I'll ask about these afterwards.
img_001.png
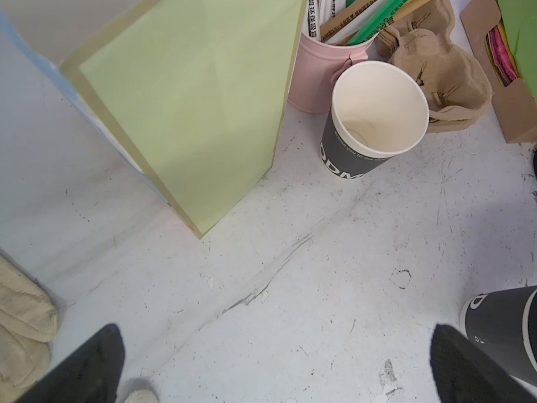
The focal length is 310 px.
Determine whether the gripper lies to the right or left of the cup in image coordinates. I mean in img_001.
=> left
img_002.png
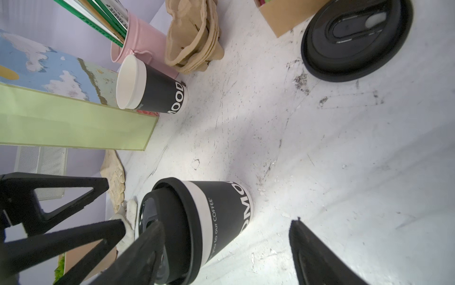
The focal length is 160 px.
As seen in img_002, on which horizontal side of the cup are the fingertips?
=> right
